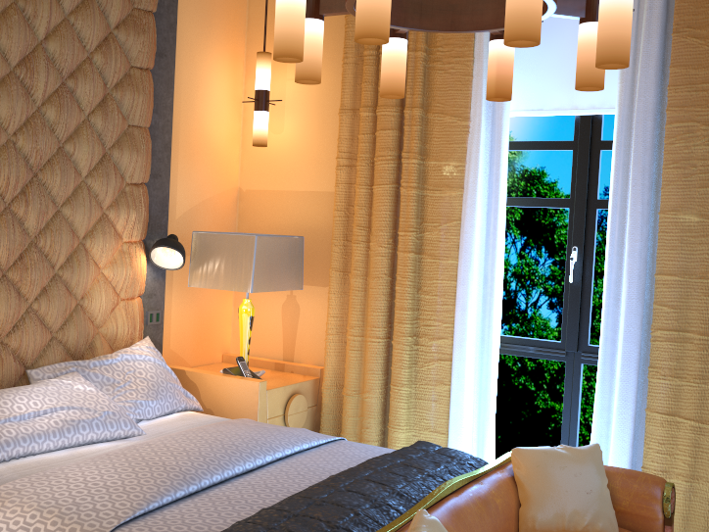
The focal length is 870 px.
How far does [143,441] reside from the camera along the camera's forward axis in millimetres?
3667

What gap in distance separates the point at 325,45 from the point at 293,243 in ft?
3.88

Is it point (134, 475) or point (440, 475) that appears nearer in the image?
point (134, 475)

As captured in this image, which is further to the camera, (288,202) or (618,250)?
(288,202)

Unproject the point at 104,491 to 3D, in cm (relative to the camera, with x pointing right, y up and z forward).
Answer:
(-83, -74, 282)

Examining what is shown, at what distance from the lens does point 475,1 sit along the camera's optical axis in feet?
9.34

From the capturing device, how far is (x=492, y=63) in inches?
118

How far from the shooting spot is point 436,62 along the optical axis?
4466 millimetres

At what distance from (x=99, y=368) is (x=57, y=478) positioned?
111 cm

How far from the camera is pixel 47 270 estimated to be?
386 cm

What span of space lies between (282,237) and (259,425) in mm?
1141

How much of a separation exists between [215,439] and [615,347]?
194 centimetres

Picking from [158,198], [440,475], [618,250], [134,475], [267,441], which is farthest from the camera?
[158,198]

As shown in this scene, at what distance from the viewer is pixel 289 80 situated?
16.7ft

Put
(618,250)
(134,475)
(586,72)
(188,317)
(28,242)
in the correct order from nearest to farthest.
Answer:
1. (586,72)
2. (134,475)
3. (28,242)
4. (618,250)
5. (188,317)

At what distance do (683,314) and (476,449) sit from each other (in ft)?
4.04

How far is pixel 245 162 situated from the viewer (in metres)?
5.24

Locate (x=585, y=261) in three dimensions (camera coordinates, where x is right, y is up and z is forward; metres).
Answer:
(1.18, 0.03, 4.54)

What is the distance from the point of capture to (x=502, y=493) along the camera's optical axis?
3.19 metres

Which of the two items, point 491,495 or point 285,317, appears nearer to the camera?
point 491,495

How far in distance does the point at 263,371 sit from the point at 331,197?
3.48 feet

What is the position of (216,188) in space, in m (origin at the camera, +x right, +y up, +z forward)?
(-0.81, 0.46, 5.08)

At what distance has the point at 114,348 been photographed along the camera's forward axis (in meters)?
4.31
